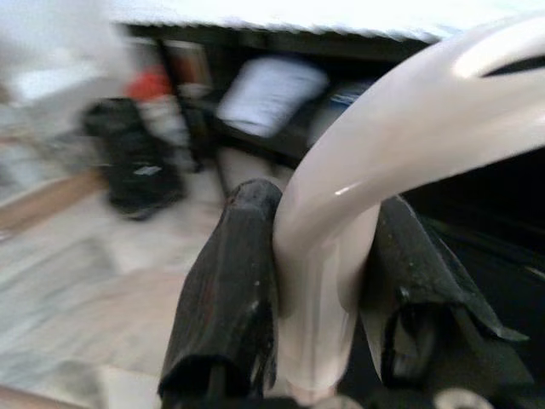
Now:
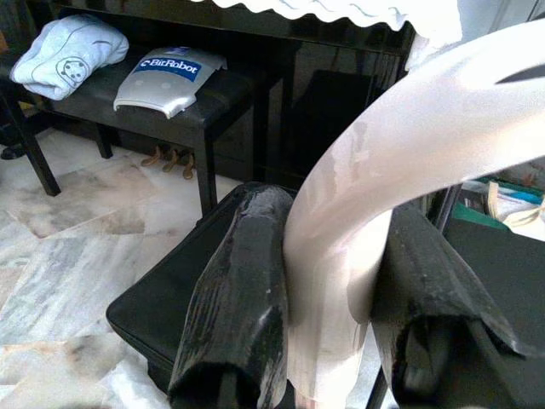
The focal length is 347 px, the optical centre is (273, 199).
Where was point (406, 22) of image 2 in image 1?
out of view
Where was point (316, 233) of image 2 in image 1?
moved
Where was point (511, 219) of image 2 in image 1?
out of view
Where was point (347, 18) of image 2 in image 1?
out of view
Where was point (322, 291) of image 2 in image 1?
moved
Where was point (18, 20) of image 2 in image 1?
[219, 57]
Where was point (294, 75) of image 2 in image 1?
hidden
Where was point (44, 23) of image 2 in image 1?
[243, 60]
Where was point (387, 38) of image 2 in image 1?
out of view
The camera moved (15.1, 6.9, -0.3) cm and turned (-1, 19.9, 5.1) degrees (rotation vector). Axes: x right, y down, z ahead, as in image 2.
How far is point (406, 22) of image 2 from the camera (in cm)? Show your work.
Same point in image 1: out of view, so can't triangulate
Depth by eye ~ 52.1 cm
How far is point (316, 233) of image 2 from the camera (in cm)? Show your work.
Same point in image 1: it moved, so can't triangulate
Depth by eye ~ 6.1 cm
